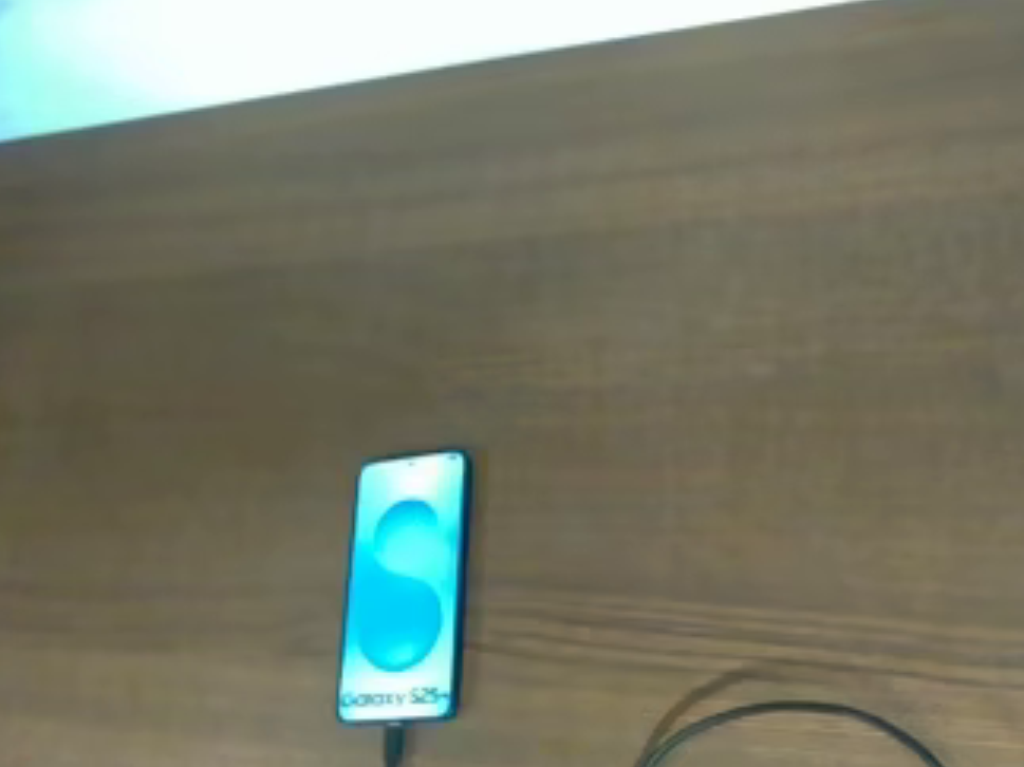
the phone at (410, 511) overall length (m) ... 0.156
